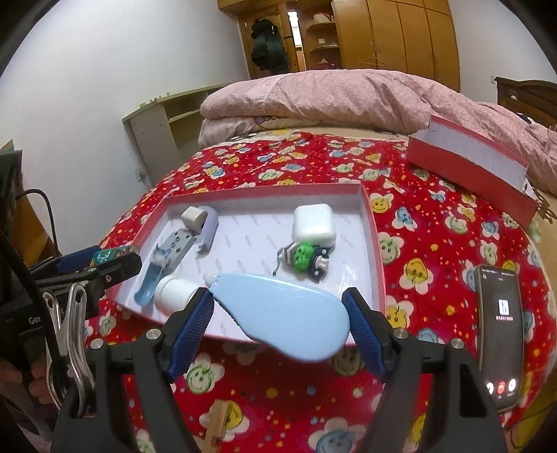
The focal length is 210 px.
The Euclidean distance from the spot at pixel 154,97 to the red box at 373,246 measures 186 cm.
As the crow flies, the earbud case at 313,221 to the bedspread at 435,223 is 15 cm.
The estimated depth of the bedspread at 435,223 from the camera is 20 cm.
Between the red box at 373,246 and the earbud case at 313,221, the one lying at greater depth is the earbud case.
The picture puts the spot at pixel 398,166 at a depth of 33 cm.
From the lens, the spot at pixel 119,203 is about 117 cm away.
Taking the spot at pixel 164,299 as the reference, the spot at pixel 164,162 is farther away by 111 cm.
